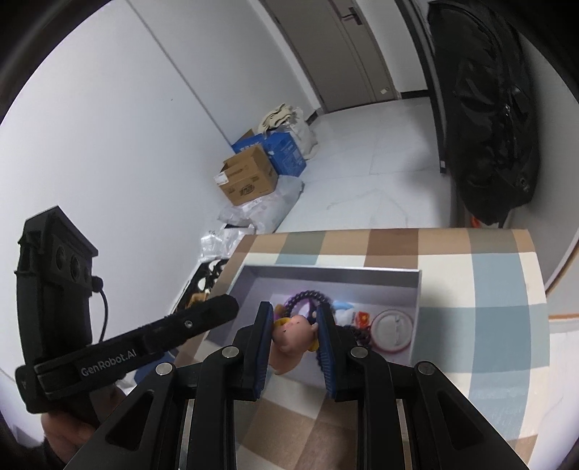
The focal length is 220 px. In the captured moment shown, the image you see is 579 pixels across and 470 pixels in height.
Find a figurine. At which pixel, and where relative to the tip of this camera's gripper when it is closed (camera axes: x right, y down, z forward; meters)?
[291,338], offset (-0.003, 0.008, -0.021)

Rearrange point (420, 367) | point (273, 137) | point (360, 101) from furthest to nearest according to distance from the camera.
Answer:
1. point (360, 101)
2. point (273, 137)
3. point (420, 367)

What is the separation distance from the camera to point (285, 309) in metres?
0.236

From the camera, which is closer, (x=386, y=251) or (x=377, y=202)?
(x=386, y=251)

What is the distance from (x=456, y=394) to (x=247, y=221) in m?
1.129

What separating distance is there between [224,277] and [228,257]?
0.731 m

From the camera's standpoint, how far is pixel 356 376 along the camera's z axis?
0.068m

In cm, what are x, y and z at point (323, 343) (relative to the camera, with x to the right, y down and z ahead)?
(1.2, 4.0, 9.1)

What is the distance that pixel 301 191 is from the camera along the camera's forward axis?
1244mm

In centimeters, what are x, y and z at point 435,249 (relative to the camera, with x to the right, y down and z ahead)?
(15.6, -0.2, 21.5)

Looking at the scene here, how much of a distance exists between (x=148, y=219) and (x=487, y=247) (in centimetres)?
112.5

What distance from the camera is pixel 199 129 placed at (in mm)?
1031

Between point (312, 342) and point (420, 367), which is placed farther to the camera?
point (312, 342)

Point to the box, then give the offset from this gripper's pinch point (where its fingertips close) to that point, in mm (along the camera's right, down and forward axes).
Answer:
(325, 275), offset (26, -14, 71)

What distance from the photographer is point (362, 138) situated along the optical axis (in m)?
1.390

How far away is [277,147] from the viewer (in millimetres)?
1185

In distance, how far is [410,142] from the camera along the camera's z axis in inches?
44.08

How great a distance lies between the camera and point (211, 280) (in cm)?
97.9

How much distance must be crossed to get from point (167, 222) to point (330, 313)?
3.472 ft
